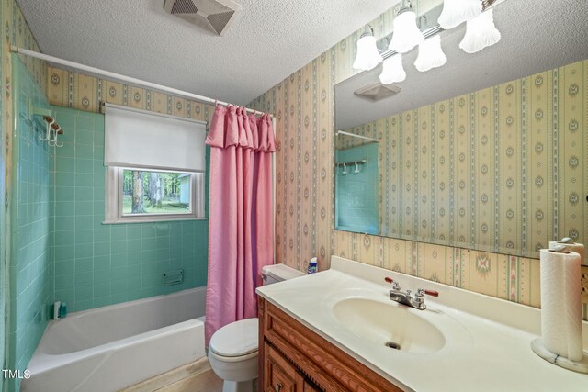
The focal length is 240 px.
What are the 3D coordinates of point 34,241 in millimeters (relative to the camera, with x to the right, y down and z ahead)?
(-1577, 279, 1486)

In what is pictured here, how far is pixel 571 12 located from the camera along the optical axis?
2.58 feet

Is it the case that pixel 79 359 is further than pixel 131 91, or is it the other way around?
pixel 131 91

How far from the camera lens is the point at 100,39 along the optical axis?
1.53 meters

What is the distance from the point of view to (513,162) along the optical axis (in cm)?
86

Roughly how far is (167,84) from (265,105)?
0.85 m

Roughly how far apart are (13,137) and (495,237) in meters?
2.17

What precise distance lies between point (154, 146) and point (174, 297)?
1.43m

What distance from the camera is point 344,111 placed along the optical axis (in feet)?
4.86

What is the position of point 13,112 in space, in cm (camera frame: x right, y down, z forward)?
(-136, -41, 119)

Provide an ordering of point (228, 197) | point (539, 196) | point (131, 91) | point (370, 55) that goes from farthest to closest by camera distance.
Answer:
point (131, 91), point (228, 197), point (370, 55), point (539, 196)

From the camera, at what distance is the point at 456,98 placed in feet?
3.34

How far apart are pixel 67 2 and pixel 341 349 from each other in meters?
2.01

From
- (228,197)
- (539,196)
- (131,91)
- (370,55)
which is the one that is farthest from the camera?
(131,91)

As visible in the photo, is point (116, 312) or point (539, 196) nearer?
point (539, 196)

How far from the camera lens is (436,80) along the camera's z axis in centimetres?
110

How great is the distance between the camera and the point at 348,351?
0.70 m

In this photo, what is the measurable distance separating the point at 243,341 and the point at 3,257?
119 cm

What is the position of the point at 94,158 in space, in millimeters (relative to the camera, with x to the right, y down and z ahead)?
(-1659, -313, 2031)

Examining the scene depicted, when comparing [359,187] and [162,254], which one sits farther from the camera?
[162,254]

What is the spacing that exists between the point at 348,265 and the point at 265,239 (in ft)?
2.58

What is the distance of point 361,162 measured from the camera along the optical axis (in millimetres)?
1393

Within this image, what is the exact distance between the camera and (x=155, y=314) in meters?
2.24
